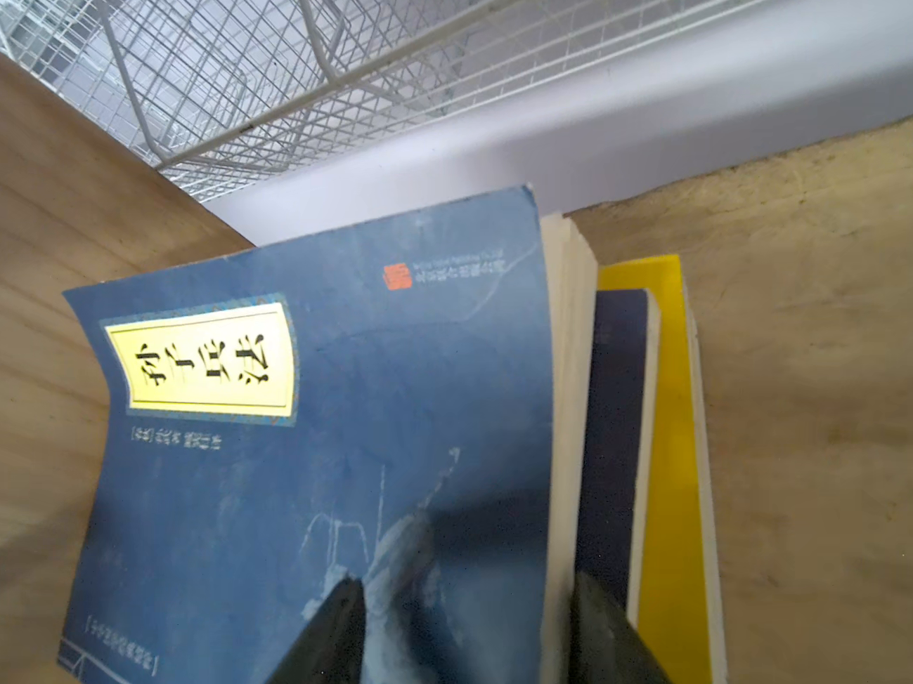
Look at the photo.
If you're looking at the yellow book seen at 680,624 in the image and want to look at the navy book seen at 328,373 next, which way do you shift your gaze, left or right? Answer: left
In the camera image, which way does the gripper travel when it goes straight from the navy book seen at 328,373 over to the yellow book seen at 680,624: left or right? Answer: right
